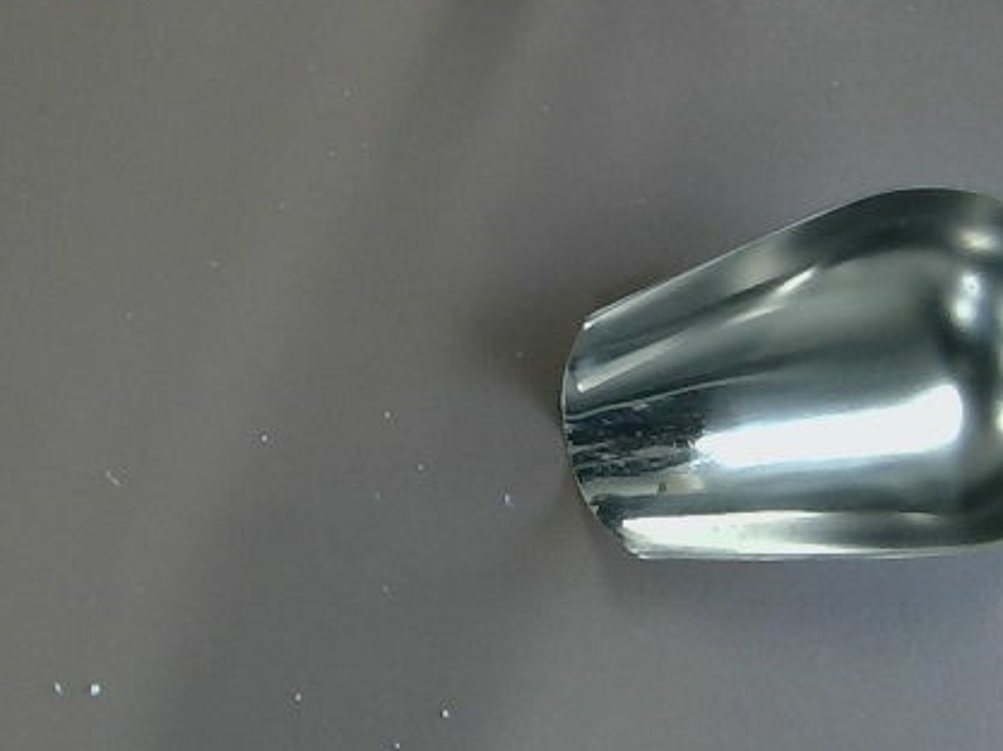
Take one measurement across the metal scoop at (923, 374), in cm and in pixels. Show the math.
Real size ≈ 9.7 cm
Endpoints: (919, 188), (927, 552)
Size in pixels = √((927 − 919)² + (552 − 188)²) = 364 px
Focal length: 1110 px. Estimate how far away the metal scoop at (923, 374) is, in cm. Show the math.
Distance = focal length × real size ÷ size in pixels = 1110 × 9.7 ÷ 364 = 29.6 cm
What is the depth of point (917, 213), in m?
0.30
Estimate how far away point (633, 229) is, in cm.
34.3
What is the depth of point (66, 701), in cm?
32.4
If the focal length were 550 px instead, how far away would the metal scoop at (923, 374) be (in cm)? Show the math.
Distance = focal length × real size ÷ size in pixels = 550 × 9.7 ÷ 364 = 14.7 cm
